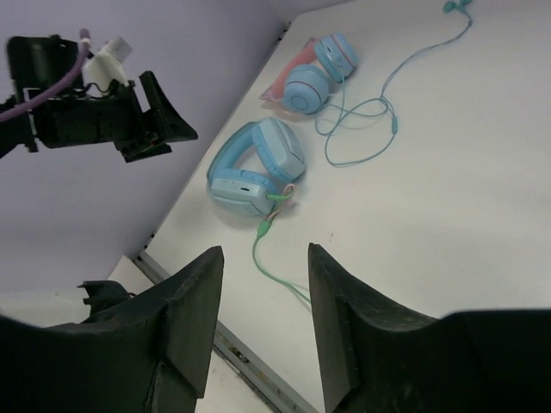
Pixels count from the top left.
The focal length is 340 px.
1. If objects were handed over in order from the top of the image to the bottom, which of the padded cup at (306,85) or the headphones at (247,193) would be handed over last?
the headphones
2. A caption banner slides in from one edge of the photo. From which edge, bottom or top, must it come to cover the headphones at (247,193) before the padded cup at (306,85)?
bottom
